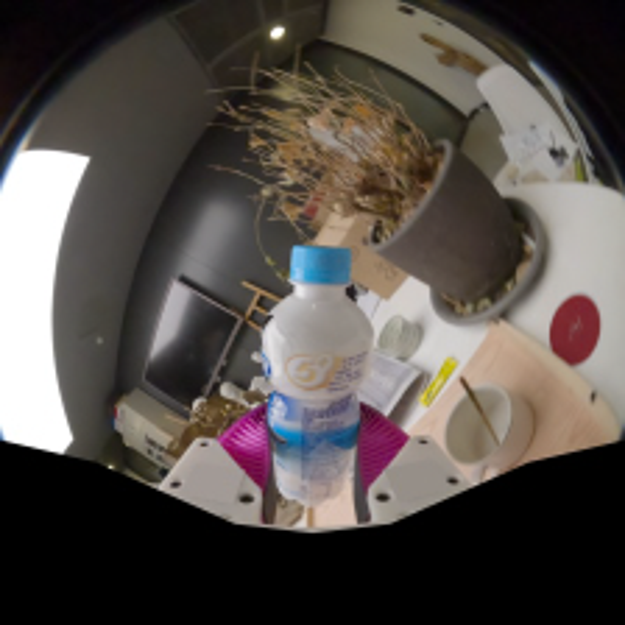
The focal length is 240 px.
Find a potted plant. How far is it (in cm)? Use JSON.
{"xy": [341, 166], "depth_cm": 32.7}
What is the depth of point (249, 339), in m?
2.535
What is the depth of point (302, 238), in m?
2.313
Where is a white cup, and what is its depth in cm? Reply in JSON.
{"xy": [470, 442], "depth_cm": 20.3}
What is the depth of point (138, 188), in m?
1.588
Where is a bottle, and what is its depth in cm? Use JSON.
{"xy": [316, 347], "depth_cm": 9.9}
